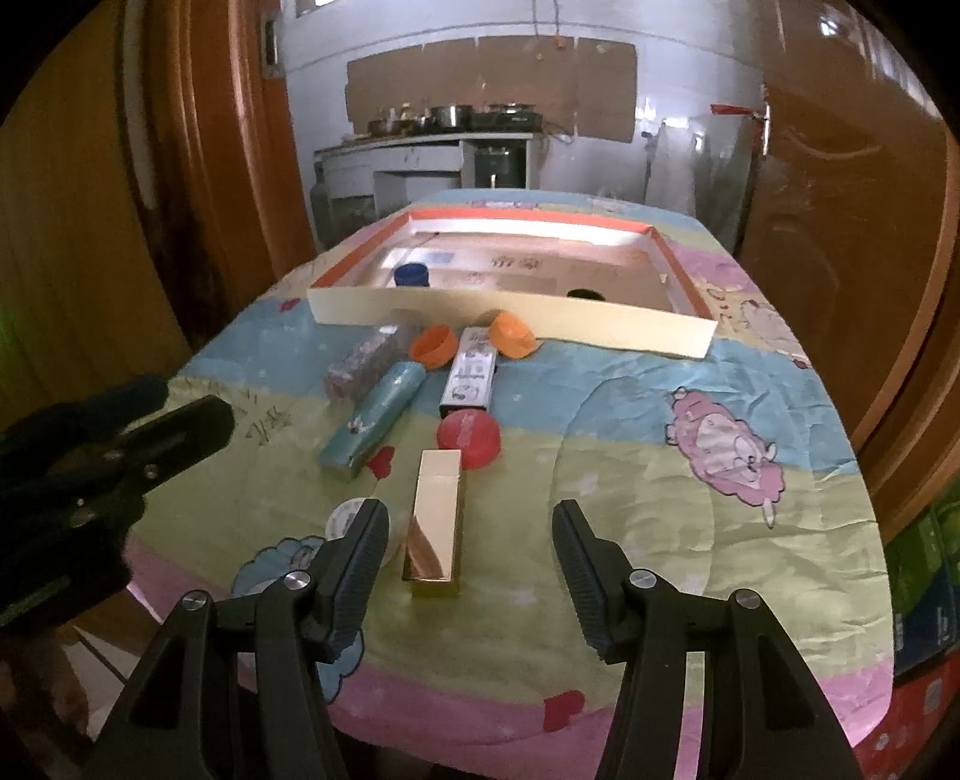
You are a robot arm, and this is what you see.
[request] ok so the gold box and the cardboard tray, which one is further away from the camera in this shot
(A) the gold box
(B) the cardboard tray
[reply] B
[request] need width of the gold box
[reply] 2.0 cm
